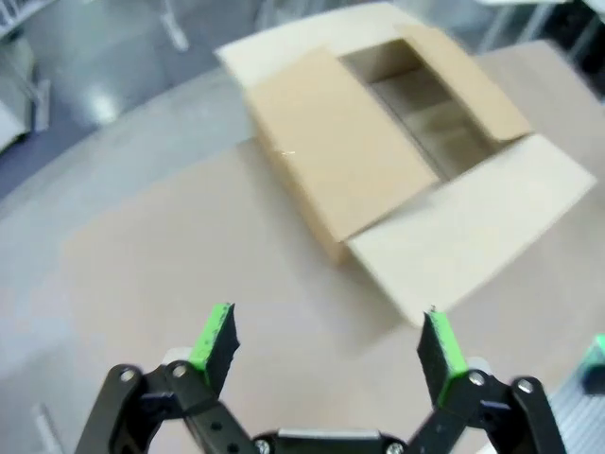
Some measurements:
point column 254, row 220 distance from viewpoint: 48 centimeters.
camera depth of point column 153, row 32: 182 centimeters.
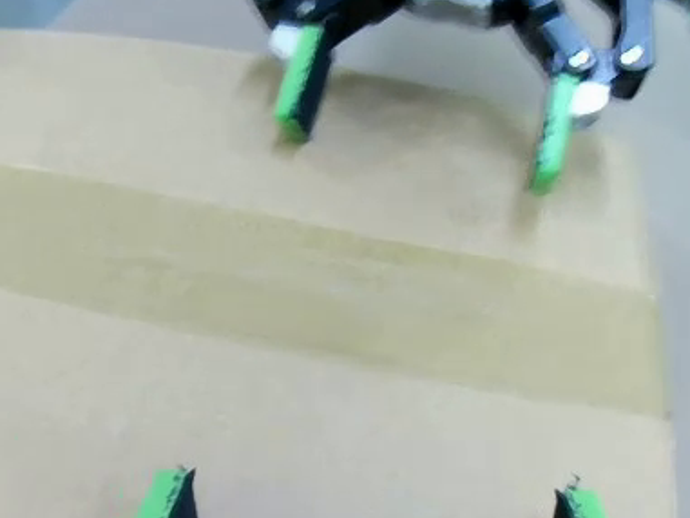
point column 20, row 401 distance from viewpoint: 16 centimeters.
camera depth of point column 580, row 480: 16 centimeters.
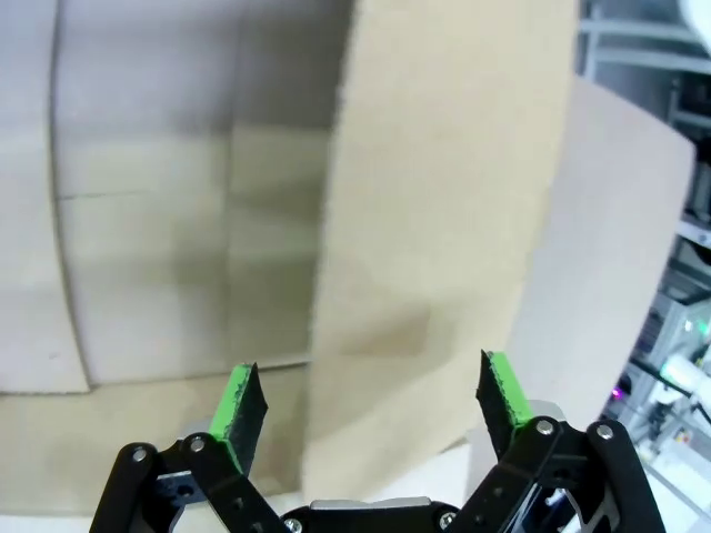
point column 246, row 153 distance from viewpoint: 20 centimeters.
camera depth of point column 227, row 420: 11 centimeters.
